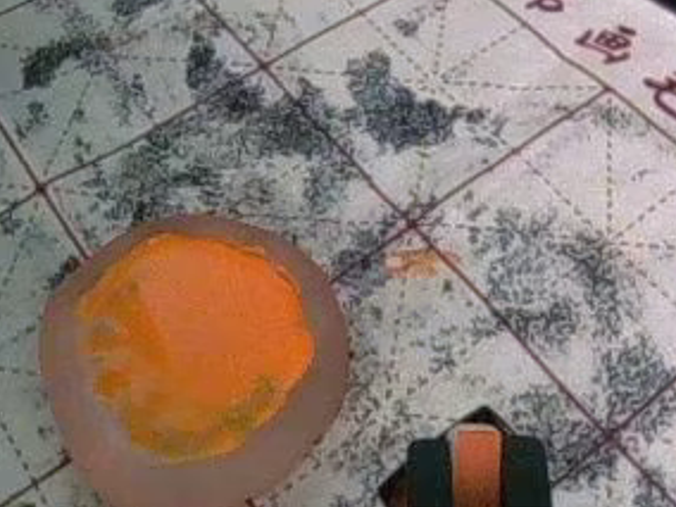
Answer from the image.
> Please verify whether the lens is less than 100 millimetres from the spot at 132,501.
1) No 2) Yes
1
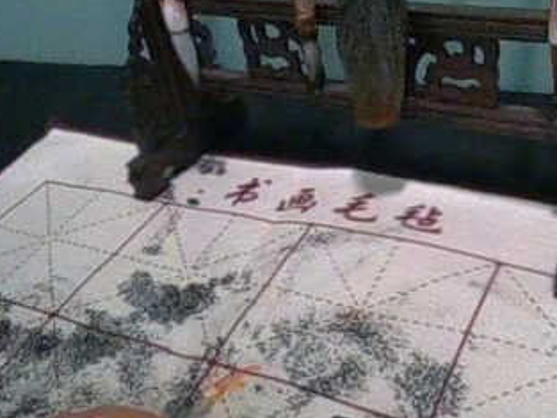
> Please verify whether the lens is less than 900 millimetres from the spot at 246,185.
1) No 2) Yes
2
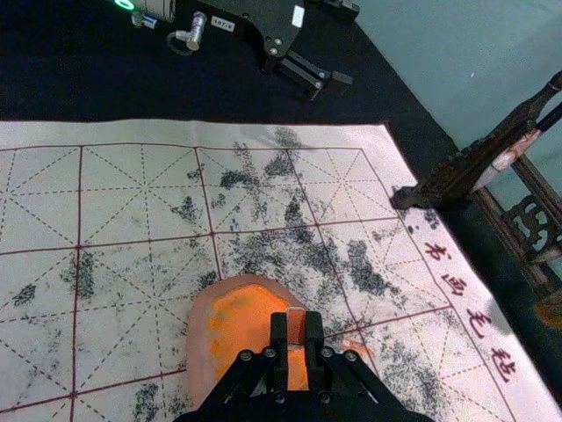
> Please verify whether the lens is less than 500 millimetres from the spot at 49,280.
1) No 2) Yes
2
